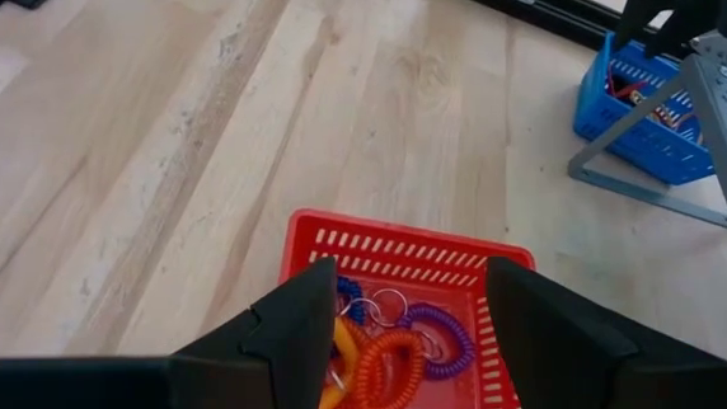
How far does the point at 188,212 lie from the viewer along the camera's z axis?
271 millimetres

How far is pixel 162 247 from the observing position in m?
0.257

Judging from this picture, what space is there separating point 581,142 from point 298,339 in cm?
42.5

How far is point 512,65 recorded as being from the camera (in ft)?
1.465

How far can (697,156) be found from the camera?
1.226 ft

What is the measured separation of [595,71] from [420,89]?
188 millimetres

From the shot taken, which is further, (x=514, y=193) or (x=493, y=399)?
(x=514, y=193)

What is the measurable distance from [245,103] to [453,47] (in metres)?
0.233

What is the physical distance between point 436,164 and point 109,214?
0.242m

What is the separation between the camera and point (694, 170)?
1.278ft

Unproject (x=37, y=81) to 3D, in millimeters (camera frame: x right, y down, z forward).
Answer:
(-227, -85, 287)

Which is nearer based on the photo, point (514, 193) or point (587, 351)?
point (587, 351)

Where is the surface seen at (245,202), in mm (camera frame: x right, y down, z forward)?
(-81, -1, 286)

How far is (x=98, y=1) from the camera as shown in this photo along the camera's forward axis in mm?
335

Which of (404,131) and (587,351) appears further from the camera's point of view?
(404,131)

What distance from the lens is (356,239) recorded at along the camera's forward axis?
248 millimetres

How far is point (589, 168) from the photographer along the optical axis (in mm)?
399
